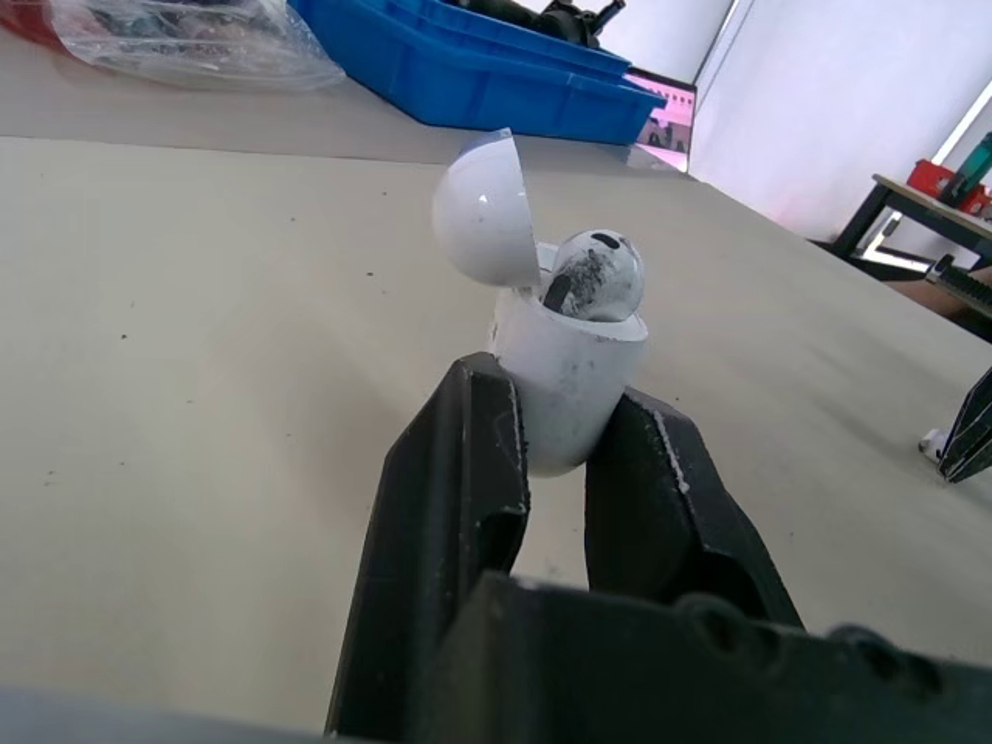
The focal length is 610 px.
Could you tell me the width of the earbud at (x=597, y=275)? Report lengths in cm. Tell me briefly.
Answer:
The true width of the earbud at (x=597, y=275) is 1.2 cm.
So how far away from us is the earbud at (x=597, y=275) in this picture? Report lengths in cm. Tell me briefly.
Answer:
The camera is separated from the earbud at (x=597, y=275) by 7.6 cm.
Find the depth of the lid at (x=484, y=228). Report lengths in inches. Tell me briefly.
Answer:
The lid at (x=484, y=228) lies at roughly 2.9 in from the camera.
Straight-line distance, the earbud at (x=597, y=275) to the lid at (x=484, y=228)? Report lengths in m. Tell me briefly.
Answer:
The 3D distance between the earbud at (x=597, y=275) and the lid at (x=484, y=228) comes to 0.015 m.
